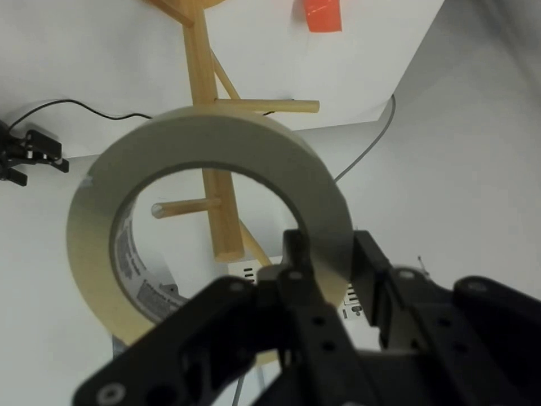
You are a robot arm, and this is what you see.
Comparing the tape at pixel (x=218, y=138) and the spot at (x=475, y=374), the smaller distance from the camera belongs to the spot at (x=475, y=374).
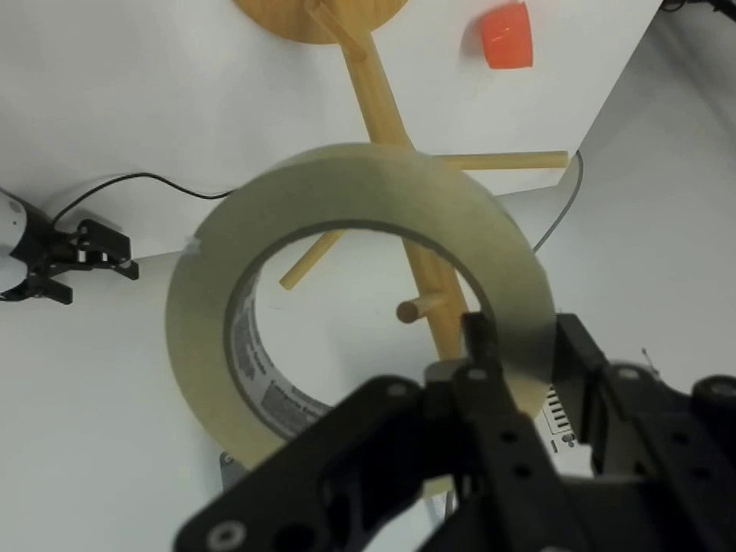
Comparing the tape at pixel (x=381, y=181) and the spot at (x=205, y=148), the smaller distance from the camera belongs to the tape at pixel (x=381, y=181).
